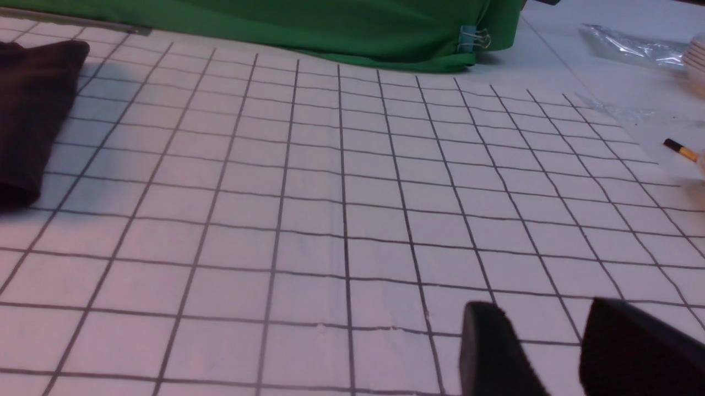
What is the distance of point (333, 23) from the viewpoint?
0.596 meters

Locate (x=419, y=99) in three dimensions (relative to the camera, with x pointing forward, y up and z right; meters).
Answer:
(0.539, 0.116, 0.062)

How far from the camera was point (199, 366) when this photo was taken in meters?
0.255

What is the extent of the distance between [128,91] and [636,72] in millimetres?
657

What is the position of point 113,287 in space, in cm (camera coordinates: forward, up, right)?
(28.5, -4.6, -14.2)

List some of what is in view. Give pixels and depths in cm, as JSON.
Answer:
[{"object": "plastic bag", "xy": [633, 44], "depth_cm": 79.2}, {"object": "pencil-like stick", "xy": [681, 150], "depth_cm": 53.5}]

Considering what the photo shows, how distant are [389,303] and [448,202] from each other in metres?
0.123

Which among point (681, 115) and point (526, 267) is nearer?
point (526, 267)

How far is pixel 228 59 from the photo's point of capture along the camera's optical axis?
537 millimetres

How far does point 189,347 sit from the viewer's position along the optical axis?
0.862 ft

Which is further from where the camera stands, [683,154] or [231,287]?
[683,154]

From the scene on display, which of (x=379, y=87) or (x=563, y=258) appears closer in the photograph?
(x=563, y=258)

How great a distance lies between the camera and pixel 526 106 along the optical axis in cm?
56.7

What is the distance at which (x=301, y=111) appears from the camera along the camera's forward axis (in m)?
0.476

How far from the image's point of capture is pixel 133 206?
341 mm

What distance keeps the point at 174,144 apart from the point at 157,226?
10.0cm

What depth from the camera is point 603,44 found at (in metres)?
0.779

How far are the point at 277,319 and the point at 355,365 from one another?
2.06 inches
